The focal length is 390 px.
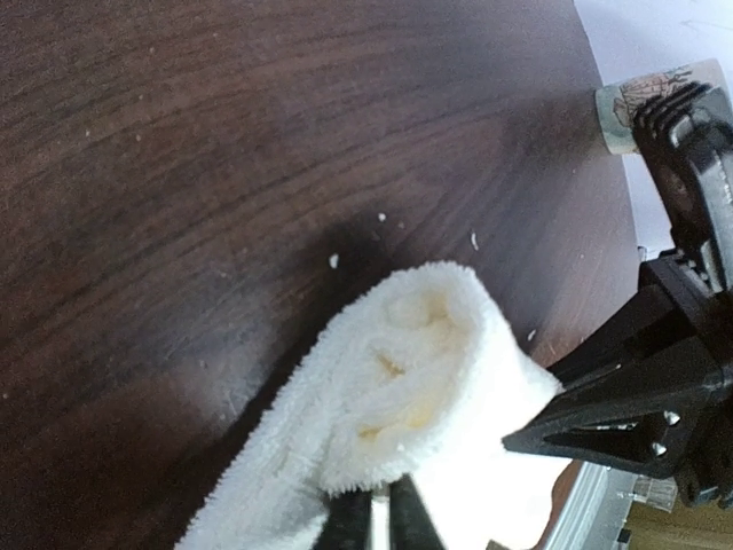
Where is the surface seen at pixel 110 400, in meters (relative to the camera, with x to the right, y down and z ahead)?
(-0.051, 0.022, 0.060)

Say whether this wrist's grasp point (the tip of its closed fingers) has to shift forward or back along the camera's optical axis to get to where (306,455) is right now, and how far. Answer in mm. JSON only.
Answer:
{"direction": "back", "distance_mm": 18}

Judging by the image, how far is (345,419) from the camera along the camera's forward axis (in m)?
0.08

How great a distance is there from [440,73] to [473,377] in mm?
113

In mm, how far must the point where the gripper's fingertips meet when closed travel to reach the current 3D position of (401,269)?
62

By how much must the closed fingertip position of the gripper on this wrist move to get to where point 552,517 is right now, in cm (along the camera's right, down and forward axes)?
(13.1, 12.0, 14.1)

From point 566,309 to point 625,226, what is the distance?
252 millimetres

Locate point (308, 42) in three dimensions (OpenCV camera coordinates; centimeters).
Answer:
(-1.8, -6.6, 9.0)

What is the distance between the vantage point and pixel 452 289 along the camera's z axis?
0.284 ft

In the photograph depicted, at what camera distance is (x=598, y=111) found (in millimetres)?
314

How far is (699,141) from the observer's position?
0.216 feet

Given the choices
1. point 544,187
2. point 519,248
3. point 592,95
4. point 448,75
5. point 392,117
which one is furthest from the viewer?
point 592,95

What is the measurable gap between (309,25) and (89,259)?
0.08 metres

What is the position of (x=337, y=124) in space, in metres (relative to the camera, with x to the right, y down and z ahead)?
(-0.011, -0.044, 0.098)

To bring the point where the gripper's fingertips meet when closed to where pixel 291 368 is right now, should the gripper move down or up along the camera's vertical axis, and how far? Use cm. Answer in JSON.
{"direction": "up", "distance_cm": 3.4}

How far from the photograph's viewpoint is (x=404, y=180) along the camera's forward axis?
116 mm

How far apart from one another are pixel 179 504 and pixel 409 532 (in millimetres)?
49

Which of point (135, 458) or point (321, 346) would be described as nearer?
point (135, 458)

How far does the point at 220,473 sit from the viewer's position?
0.245ft

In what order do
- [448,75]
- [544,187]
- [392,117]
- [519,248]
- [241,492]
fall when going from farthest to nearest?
[544,187]
[519,248]
[448,75]
[392,117]
[241,492]

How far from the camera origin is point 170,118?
0.220 feet

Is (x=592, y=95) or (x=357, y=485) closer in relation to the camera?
(x=357, y=485)

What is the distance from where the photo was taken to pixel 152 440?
0.07 meters

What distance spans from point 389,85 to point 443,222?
0.05 metres

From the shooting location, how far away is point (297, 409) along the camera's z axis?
82 mm

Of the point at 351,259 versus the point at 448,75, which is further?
the point at 448,75

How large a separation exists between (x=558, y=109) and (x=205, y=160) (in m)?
0.24
